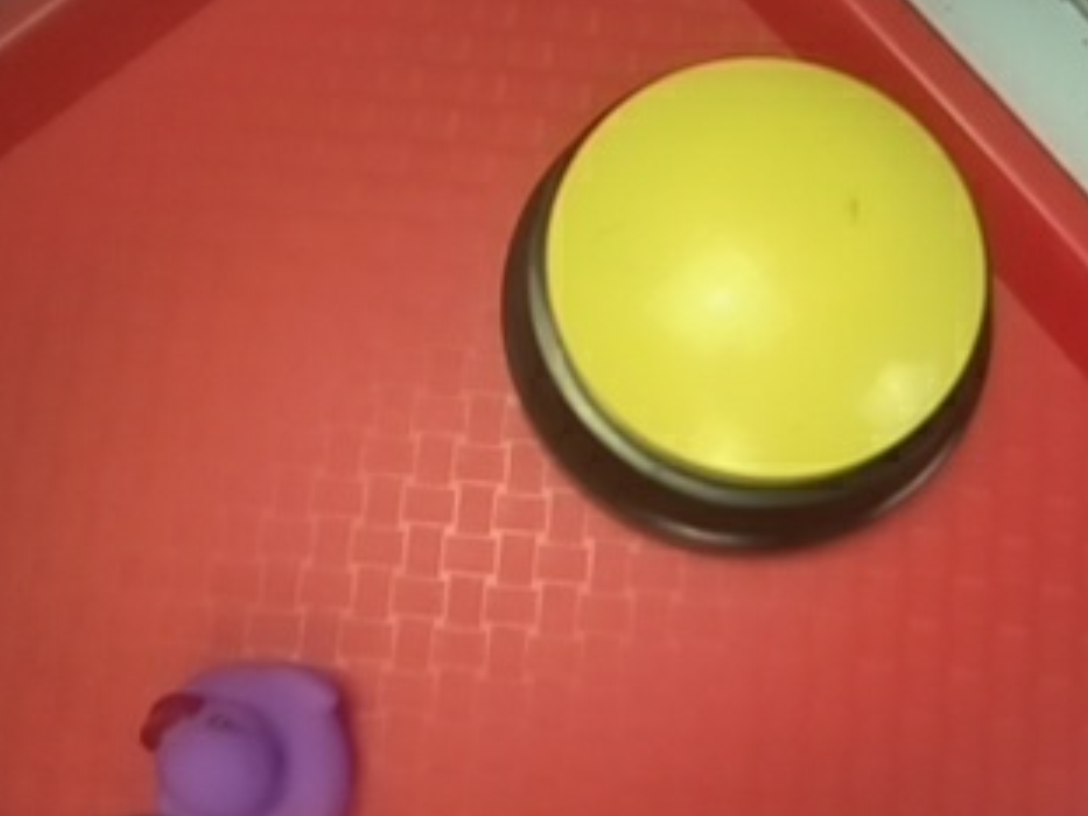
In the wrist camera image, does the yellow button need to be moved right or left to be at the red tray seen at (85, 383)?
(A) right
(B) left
(B) left
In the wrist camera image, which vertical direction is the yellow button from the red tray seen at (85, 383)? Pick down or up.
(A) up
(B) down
(A) up
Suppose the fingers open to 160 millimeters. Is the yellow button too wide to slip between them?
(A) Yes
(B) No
(B) No
